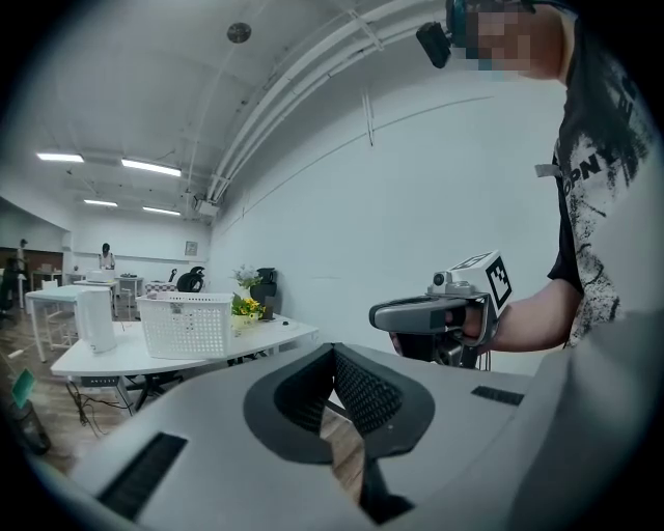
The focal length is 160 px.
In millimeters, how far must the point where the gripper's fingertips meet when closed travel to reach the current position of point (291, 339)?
727

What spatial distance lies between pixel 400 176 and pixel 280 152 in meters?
1.829

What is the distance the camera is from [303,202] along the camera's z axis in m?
1.416

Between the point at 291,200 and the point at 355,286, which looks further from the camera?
the point at 291,200

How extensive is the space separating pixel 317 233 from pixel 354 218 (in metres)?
0.356

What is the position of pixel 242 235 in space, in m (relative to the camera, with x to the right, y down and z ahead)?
(-1.585, -0.549, 2.530)

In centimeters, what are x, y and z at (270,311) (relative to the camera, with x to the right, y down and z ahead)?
(-42.2, 30.8, 101.3)

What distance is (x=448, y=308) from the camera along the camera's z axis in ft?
0.473

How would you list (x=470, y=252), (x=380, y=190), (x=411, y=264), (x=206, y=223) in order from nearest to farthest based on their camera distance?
1. (x=470, y=252)
2. (x=411, y=264)
3. (x=380, y=190)
4. (x=206, y=223)

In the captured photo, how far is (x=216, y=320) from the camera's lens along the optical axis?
44.7 cm

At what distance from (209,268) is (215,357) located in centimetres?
631.4

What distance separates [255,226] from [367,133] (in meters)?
1.861

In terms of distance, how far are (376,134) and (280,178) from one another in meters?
1.273

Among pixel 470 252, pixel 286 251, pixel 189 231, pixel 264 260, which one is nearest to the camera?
pixel 470 252

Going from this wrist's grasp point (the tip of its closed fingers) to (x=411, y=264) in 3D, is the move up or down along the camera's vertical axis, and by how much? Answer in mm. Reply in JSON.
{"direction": "up", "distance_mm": 64}

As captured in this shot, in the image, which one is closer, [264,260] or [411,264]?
[411,264]

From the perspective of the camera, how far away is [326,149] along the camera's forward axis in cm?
125.5

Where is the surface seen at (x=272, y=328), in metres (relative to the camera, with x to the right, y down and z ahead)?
(-0.347, 0.359, 0.849)

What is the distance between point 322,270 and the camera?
122.1 centimetres

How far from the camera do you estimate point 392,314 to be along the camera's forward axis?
0.500ft

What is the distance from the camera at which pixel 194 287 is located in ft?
3.059

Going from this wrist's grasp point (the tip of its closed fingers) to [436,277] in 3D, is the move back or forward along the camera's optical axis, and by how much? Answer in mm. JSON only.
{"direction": "forward", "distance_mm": 95}

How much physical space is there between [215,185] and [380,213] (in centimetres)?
333.2

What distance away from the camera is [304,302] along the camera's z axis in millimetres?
1343

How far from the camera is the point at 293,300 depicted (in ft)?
4.770

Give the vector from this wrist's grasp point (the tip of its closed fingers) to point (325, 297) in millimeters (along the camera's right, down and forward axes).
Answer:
(-59, 180, 1081)

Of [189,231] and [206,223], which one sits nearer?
[189,231]
